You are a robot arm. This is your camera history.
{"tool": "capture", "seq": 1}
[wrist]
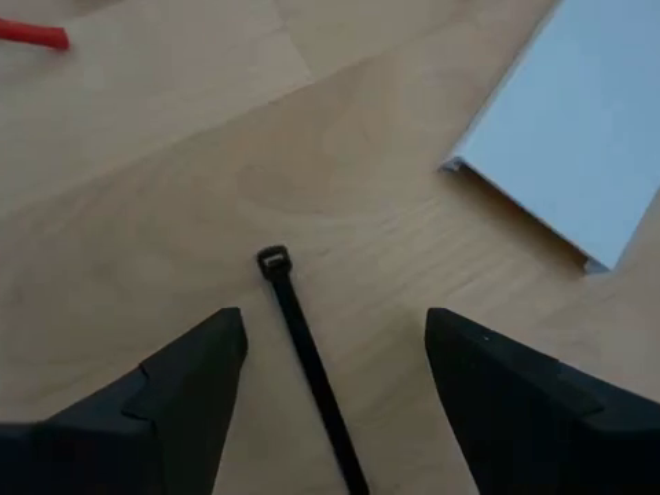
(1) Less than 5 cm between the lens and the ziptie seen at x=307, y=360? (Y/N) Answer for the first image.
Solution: N.
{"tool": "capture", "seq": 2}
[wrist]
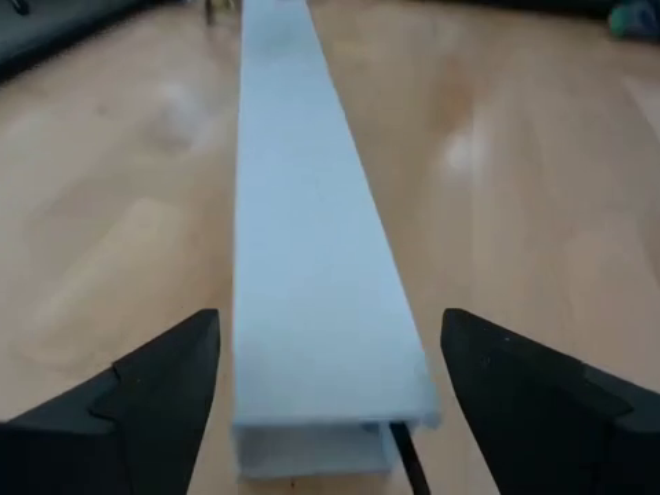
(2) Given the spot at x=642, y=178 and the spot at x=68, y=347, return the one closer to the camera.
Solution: The spot at x=68, y=347.
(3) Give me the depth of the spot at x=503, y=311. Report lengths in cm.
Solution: 19.6 cm.
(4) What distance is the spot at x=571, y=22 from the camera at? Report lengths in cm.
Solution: 53.8 cm.
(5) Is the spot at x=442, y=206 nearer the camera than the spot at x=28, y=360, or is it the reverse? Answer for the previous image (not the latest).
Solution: The spot at x=28, y=360.
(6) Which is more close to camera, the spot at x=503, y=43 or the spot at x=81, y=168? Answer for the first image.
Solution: The spot at x=81, y=168.
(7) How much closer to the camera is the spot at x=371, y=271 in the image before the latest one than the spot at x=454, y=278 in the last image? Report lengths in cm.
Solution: 9.1 cm.
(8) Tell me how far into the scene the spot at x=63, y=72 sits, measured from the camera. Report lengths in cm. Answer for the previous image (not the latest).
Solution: 10.8 cm.
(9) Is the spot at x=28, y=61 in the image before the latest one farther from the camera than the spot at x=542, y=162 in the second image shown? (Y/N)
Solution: N.
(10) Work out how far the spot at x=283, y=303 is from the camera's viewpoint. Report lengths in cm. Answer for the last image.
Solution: 11.9 cm.
